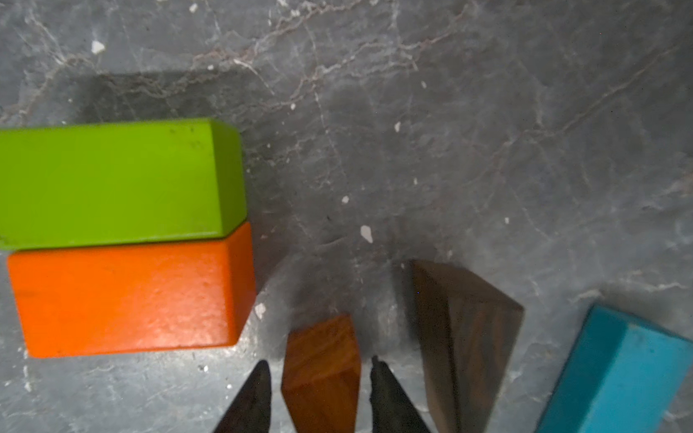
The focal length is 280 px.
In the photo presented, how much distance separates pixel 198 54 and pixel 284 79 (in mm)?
30

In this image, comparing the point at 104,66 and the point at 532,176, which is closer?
the point at 104,66

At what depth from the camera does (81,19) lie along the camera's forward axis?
0.085 metres

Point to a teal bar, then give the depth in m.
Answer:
(606, 387), 0.112 m

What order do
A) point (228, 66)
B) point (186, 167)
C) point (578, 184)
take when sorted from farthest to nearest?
point (578, 184)
point (228, 66)
point (186, 167)

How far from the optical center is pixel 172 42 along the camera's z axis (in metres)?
0.090

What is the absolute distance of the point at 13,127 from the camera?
0.288ft

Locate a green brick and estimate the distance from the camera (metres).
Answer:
(110, 181), 0.068 metres

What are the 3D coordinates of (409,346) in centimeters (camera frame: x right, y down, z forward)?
(2.5, 5.0, 11.7)

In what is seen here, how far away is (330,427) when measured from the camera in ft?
0.274

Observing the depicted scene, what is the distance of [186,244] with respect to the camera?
73 mm

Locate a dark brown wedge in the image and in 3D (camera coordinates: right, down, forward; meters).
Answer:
(463, 343), at (0.034, 0.035, 0.086)

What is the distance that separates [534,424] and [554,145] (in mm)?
112

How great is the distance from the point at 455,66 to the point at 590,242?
0.084 m

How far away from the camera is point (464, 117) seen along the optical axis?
105mm

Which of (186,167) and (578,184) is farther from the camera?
(578,184)

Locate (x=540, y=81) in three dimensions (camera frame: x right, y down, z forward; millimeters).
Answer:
(70, -45, 106)

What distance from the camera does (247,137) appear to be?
97 millimetres

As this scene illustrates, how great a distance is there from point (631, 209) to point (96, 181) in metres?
0.183

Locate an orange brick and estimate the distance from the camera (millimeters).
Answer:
(131, 297), 73 millimeters

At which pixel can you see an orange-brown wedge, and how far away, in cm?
(320, 395), 8.2 cm

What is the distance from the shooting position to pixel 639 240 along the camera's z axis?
0.120 metres
